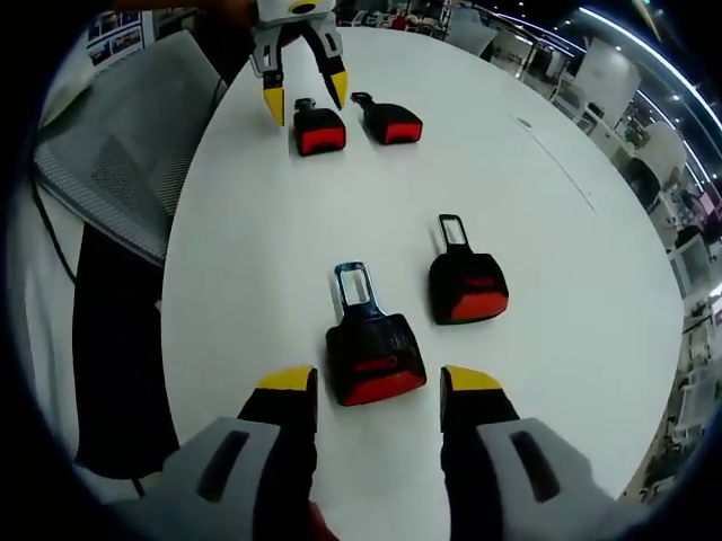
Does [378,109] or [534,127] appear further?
[534,127]

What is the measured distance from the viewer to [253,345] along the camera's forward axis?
13.4cm

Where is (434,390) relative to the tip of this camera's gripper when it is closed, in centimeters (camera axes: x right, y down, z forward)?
(3.8, 1.5, 0.9)

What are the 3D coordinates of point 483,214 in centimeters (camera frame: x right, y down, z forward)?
(11.5, -5.5, 21.6)

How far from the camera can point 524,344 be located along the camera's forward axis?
0.508 ft

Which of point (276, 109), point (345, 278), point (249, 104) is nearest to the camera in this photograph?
point (345, 278)

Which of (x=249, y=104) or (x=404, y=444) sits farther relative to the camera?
(x=249, y=104)

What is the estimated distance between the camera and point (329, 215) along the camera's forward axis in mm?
189

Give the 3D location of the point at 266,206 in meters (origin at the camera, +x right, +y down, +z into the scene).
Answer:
(-0.087, -0.054, 0.187)

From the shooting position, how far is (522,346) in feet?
0.505

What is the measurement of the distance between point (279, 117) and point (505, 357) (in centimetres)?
31.7

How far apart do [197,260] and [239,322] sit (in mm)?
67

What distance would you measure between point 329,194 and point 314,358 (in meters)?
0.137

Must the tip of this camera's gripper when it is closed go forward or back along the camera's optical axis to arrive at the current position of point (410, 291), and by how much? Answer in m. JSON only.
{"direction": "forward", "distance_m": 0.040}

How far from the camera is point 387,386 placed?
117mm

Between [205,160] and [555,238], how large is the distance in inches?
16.78

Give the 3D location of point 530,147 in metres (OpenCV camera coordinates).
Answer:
(0.320, -0.243, 0.345)

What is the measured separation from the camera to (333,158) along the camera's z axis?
0.745 ft

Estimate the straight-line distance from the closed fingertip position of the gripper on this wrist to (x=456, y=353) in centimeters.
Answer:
6.0

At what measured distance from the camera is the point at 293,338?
0.140 metres

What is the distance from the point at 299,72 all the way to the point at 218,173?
36.4cm

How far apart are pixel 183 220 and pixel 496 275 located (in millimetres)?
268

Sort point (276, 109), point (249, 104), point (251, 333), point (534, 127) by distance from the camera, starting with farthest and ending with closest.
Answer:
point (534, 127)
point (249, 104)
point (276, 109)
point (251, 333)

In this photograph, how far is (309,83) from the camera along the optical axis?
0.334 m

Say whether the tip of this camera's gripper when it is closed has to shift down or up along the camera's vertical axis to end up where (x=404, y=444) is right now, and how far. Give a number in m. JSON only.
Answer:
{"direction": "down", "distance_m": 0.044}

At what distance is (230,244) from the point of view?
0.544 feet

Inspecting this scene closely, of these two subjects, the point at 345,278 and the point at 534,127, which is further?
the point at 534,127
